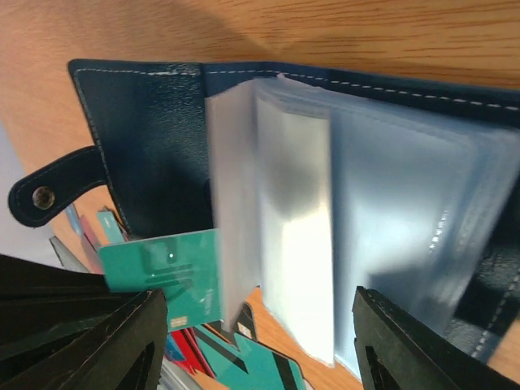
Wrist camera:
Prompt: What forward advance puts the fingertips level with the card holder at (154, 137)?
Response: 42 millimeters

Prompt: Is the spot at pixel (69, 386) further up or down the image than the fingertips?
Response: Down

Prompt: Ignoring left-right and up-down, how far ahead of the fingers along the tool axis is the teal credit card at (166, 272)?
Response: 29 millimeters

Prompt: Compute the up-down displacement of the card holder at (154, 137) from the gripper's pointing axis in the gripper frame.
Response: Up by 39 millimeters

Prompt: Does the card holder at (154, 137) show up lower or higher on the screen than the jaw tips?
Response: Higher

